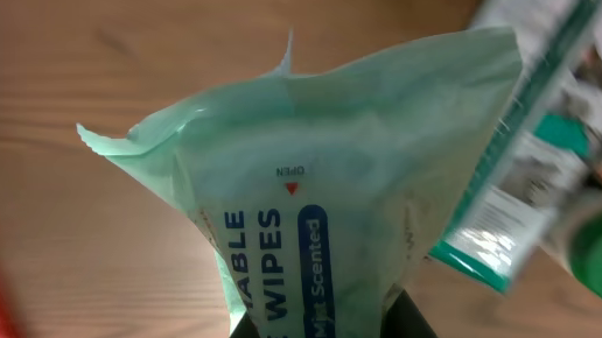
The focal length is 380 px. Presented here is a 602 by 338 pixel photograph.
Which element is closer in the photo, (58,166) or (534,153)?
(534,153)

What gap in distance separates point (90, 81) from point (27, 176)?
0.104 metres

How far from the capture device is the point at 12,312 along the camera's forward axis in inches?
14.77

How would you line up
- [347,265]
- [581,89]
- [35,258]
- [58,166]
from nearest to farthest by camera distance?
[347,265] < [581,89] < [58,166] < [35,258]

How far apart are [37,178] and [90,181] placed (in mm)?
44

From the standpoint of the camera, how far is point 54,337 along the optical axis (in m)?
0.382

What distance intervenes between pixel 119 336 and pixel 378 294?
0.392 m

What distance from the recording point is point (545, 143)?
0.283 metres

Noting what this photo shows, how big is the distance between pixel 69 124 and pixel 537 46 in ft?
1.201

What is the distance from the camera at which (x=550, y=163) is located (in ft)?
0.945

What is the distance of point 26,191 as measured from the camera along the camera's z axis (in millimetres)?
336

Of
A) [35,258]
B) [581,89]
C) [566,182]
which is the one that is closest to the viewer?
[581,89]

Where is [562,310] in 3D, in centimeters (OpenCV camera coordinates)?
(25.8, 14.0, 35.3)

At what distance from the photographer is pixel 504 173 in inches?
11.58

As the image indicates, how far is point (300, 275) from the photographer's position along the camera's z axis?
0.066 metres

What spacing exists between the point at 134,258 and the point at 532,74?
366 mm

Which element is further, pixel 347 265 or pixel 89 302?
pixel 89 302

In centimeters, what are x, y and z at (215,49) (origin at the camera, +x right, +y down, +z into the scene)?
(-6.5, -9.1, 29.5)

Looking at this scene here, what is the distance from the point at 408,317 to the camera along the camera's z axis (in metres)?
0.070

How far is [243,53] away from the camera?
11.60 inches

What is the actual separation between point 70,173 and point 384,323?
0.336 m

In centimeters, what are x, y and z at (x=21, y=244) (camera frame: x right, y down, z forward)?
(-25.1, 6.8, 35.2)

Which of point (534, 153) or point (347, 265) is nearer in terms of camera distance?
point (347, 265)
